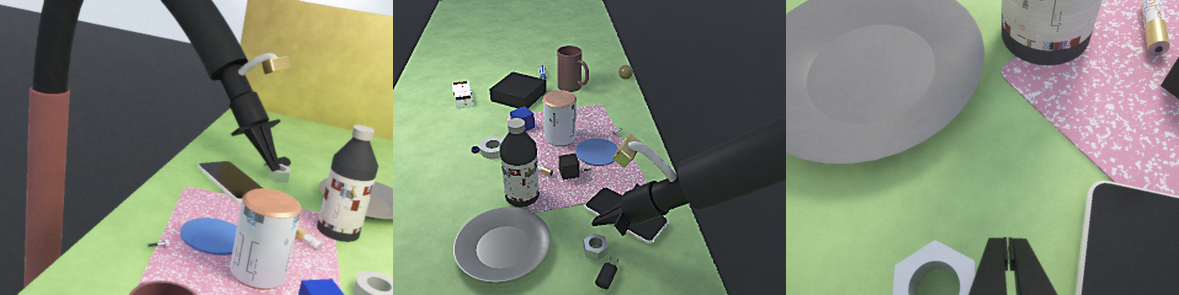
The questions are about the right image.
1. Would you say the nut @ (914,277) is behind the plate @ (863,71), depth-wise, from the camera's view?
no
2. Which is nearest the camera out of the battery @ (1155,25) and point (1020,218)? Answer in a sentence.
Comparing the battery @ (1155,25) with point (1020,218), the nearer to the camera is point (1020,218).
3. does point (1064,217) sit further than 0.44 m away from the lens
no
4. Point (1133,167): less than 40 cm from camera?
yes
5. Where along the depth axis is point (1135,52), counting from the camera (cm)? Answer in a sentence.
The camera is separated from point (1135,52) by 26 cm.
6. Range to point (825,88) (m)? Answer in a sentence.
The distance from the camera to point (825,88) is 0.25 m.
